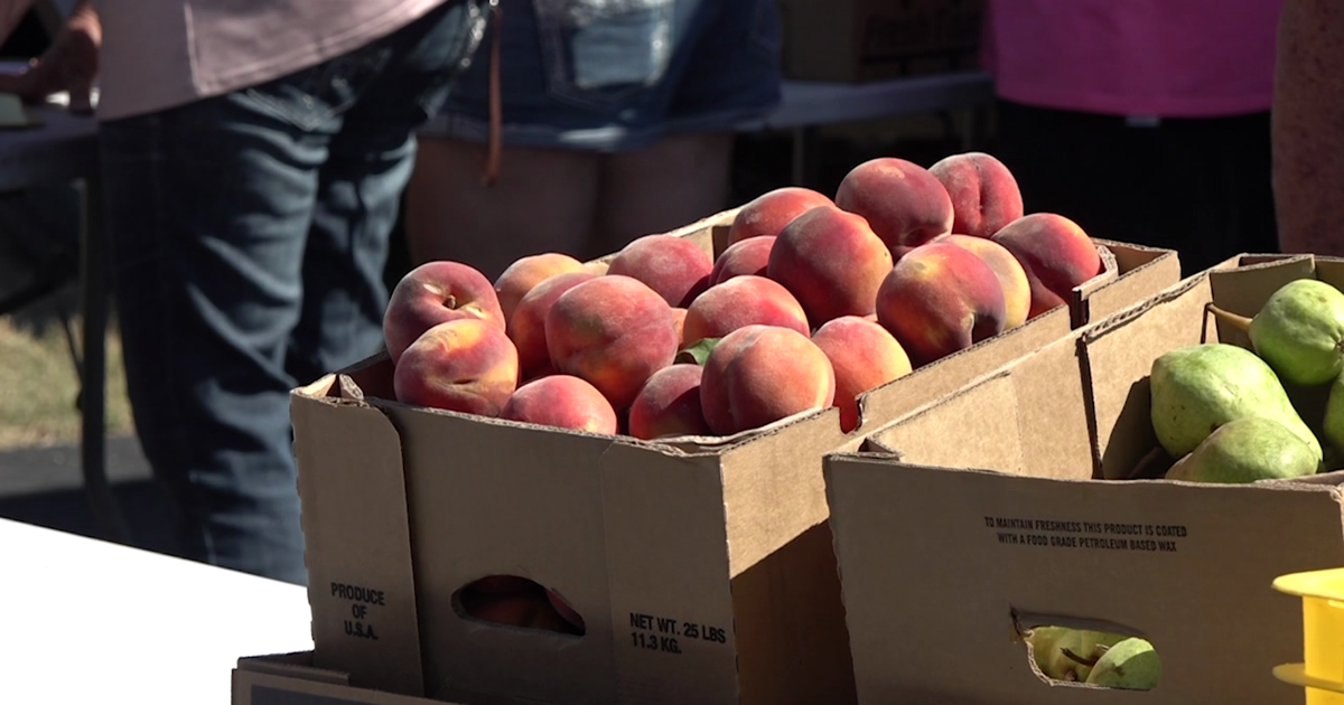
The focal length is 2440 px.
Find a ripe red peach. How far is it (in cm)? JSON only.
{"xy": [612, 335], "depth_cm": 138.9}
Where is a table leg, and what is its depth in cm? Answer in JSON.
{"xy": [95, 365], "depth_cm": 291.9}
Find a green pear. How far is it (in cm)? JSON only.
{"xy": [1216, 395], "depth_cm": 141.6}
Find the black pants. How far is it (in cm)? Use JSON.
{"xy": [1148, 179], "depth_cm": 291.6}
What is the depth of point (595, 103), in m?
2.484
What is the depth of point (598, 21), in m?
2.431
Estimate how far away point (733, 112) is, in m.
2.693
